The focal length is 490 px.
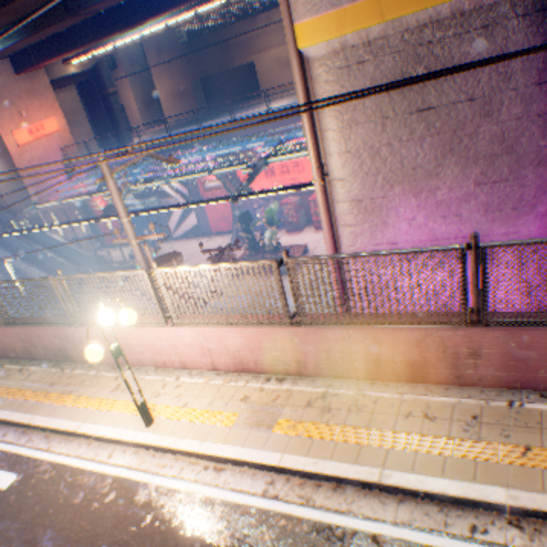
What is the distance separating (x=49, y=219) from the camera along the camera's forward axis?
120ft

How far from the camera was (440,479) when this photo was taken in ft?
19.7

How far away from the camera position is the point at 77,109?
43949 millimetres

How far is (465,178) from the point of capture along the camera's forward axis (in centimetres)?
775

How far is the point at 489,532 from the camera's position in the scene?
546cm

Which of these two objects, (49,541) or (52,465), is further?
(52,465)

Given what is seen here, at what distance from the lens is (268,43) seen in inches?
1970

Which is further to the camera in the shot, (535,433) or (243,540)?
(535,433)

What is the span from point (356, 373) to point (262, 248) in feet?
66.9

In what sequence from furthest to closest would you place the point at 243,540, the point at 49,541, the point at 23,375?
the point at 23,375 > the point at 49,541 > the point at 243,540

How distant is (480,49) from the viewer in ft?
23.0

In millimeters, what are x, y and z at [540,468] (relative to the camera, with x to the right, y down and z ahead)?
(3046, 2309, 5904)

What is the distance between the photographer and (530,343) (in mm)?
6740

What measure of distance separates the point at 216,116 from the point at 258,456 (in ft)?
158

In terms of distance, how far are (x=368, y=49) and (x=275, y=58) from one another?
46.0 metres

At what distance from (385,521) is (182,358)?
487cm

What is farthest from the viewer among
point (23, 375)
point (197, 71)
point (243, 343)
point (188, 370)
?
point (197, 71)

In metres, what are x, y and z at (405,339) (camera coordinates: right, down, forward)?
(1.86, 1.02, 7.36)

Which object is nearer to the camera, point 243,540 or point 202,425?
point 243,540

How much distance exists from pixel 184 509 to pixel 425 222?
225 inches

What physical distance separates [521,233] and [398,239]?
5.59 feet

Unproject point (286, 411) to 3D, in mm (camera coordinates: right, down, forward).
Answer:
(176, 2250, 7693)

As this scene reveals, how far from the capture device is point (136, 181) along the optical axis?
24.0 m
